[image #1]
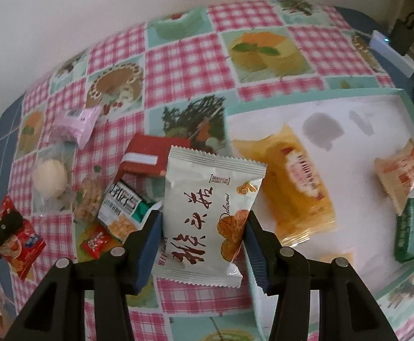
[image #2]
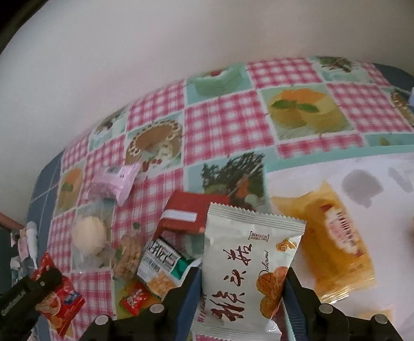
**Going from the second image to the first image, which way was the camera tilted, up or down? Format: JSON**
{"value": "down"}

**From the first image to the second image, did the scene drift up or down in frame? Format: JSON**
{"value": "down"}

